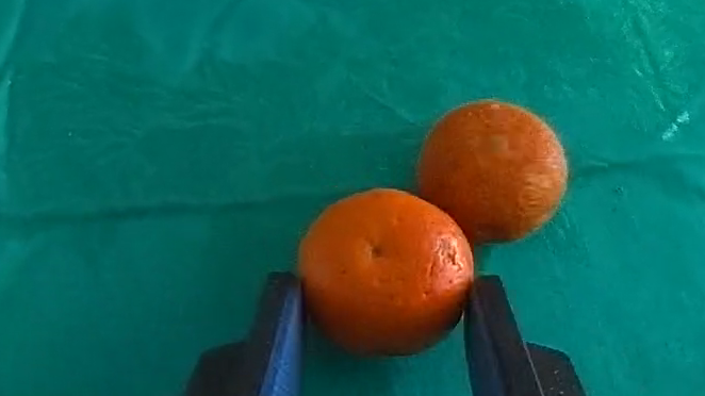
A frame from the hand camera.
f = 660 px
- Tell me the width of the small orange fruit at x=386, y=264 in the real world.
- approximately 3.1 centimetres
